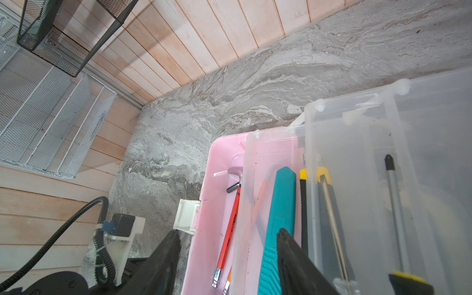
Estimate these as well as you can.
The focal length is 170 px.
Question: If you stuck a marker halfway between the silver-shafted screwdriver at (x=394, y=204) and the teal utility knife at (x=281, y=198), which side of the marker would the teal utility knife at (x=281, y=198) be on, left or right?
Answer: left

Question: If the arm carries something sideways from the red hex key at (x=230, y=227) to the silver-shafted screwdriver at (x=394, y=204), which direction does it move across the picture, left or right?
Answer: right

Question: Suppose a person claims the teal utility knife at (x=281, y=198) is closer to the lens than the silver-shafted screwdriver at (x=394, y=204). Is that person wrong or right?
Answer: wrong

Question: Someone ordered these by distance from the lens, farthest first: the teal utility knife at (x=281, y=198), then the red hex key at (x=230, y=227). Is that correct or wrong?
Answer: wrong

